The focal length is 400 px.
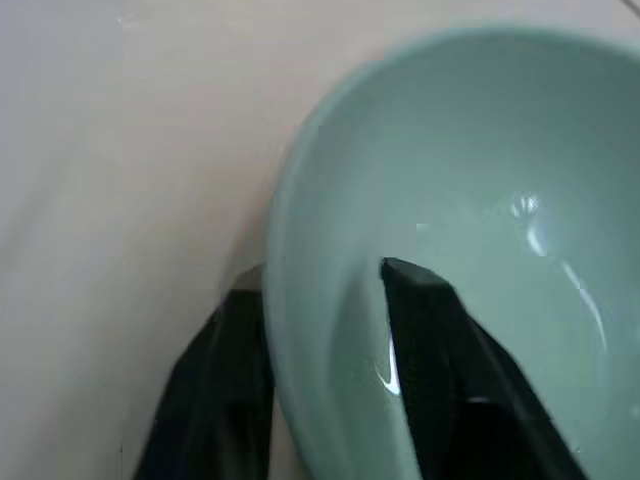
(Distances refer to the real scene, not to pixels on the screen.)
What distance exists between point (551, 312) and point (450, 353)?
0.262ft

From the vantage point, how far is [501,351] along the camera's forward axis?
0.067m

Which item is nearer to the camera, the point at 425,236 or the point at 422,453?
the point at 422,453

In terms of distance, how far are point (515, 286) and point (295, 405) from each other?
3.41 inches

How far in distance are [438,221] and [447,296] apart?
4.9 cm

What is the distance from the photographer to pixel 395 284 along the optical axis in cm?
8.4

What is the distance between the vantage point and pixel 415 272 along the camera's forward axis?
0.277 feet

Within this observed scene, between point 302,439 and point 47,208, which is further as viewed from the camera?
point 47,208

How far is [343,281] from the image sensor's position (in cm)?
9.6

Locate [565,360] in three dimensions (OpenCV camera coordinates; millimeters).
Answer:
(75, 37, 123)

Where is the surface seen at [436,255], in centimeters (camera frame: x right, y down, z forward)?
(3.4, 0.5, 11.9)

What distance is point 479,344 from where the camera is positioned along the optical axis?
6.6 cm

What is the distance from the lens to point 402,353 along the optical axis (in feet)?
0.265

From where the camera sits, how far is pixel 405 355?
7.9cm

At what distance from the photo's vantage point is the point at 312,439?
0.232 feet

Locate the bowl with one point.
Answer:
[483, 198]

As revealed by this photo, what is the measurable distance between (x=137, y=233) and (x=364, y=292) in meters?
0.074
